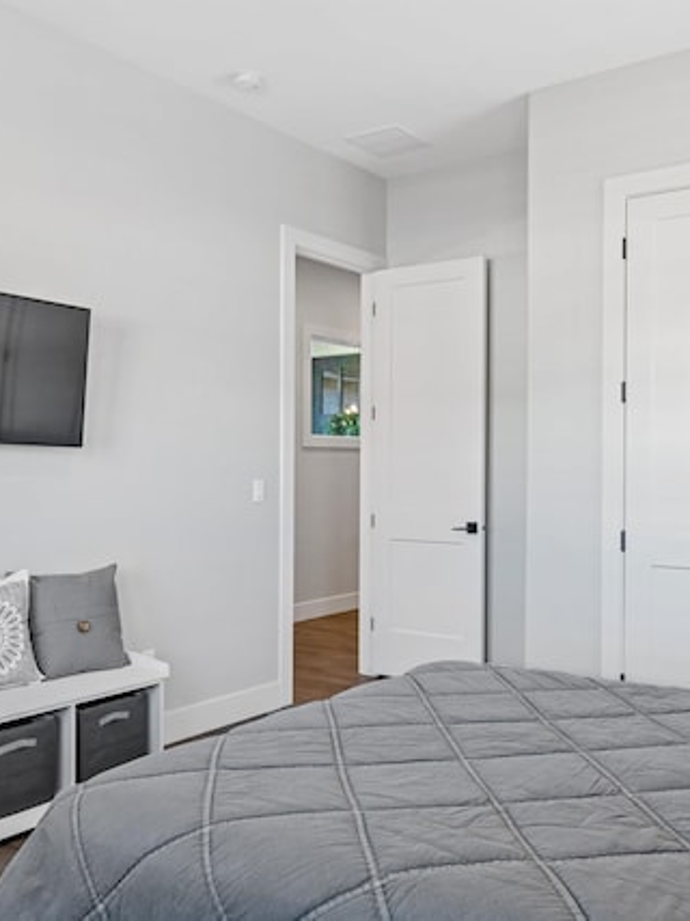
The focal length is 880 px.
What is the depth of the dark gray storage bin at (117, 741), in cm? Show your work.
Edge pixels: (146, 690), (78, 782)
Actual span ≈ 41.7 cm
Apparent span = √((146 − 78)² + (782 − 690)²) = 114 px
Depth = focal length × actual span / apparent span = 880 × 41.7 / 114 = 321.9 cm
